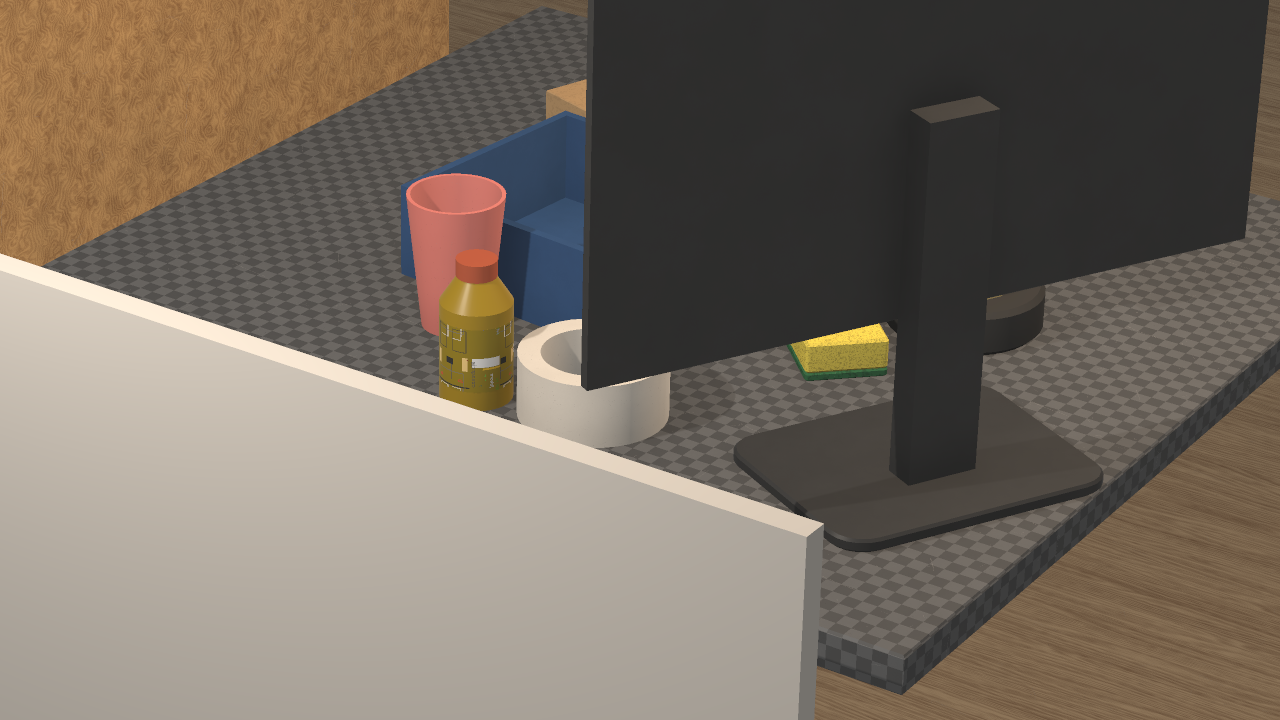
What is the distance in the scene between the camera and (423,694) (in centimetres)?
251.6

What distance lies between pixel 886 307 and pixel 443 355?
339mm

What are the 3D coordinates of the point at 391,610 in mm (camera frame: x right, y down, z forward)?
(-160, 162, 2504)

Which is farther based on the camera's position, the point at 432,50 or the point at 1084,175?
the point at 432,50

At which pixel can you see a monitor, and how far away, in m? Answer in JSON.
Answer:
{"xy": [897, 211], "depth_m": 2.597}

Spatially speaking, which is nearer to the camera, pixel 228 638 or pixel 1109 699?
pixel 228 638

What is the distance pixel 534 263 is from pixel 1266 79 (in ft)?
8.88

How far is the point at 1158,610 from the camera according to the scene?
4.07 meters

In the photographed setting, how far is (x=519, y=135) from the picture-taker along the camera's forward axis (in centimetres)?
303.2

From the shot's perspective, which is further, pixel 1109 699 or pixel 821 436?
pixel 1109 699

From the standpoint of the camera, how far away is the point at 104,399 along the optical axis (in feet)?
8.47

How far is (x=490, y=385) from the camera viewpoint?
2.77m

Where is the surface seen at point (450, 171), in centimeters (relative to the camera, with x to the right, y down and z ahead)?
(-14.5, -14.4, 297.3)

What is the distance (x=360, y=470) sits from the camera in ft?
8.12

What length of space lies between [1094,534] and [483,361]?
1593 millimetres

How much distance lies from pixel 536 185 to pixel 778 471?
18.73 inches

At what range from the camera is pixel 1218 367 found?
2.86 m

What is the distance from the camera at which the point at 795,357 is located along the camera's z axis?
9.351ft
